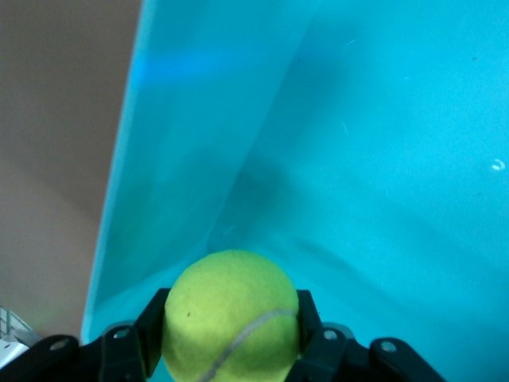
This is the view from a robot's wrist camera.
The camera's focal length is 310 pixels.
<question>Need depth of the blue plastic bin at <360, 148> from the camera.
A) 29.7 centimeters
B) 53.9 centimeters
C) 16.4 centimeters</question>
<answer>C)</answer>
